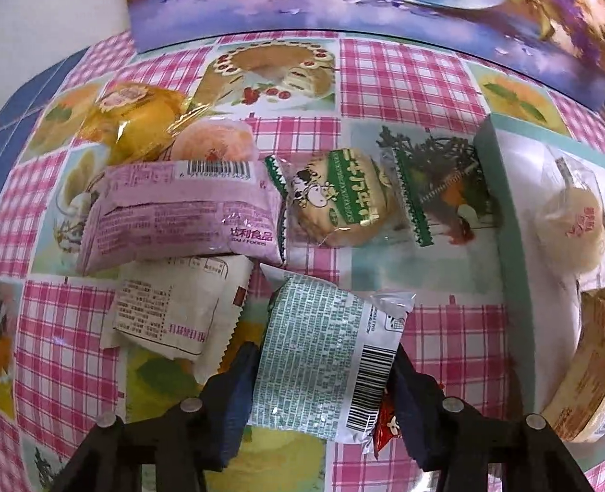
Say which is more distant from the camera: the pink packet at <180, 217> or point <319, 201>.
Point <319, 201>
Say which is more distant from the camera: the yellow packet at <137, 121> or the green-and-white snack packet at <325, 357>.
The yellow packet
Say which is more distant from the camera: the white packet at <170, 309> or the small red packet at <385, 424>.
The white packet
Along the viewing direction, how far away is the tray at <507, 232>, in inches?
About 5.4in
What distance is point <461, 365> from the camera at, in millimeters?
About 129mm
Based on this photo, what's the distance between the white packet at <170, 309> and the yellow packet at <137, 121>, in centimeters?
About 11.8cm
